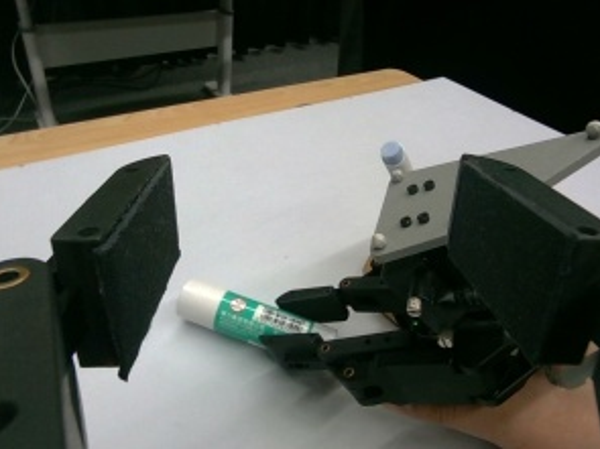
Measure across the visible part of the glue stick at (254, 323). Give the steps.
Physical size ≈ 2.5 cm
Edge pixels: (247, 343), (262, 303)
Size in the image = sqrt((262 - 247)^2 + (343 - 303)^2) = 43 px
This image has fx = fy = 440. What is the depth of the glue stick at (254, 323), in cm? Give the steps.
Depth = focal length * physical size / size in the image = 440 * 2.5 / 43 = 25.6 cm
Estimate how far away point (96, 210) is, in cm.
8.4
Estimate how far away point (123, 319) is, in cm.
8.2
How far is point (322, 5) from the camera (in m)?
2.512
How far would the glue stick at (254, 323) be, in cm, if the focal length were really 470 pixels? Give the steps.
Depth = focal length * physical size / size in the image = 470 * 2.5 / 43 = 27.3 cm
